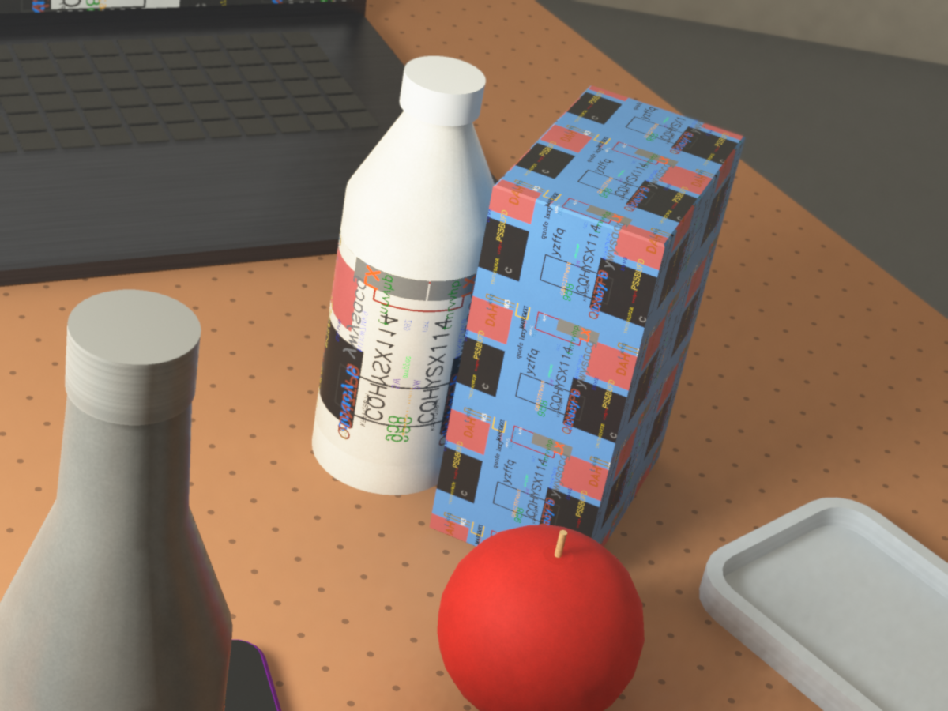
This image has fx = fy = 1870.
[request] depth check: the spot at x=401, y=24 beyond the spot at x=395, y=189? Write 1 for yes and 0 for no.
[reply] 1
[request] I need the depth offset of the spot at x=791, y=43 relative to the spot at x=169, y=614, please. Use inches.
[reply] 104.7
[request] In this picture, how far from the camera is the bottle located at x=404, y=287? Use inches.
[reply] 27.6
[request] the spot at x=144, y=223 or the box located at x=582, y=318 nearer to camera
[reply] box located at x=582, y=318
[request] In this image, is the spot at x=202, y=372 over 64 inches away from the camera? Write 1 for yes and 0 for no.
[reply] 0
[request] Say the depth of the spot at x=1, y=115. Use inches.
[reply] 36.8
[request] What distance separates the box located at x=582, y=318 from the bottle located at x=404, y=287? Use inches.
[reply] 2.9
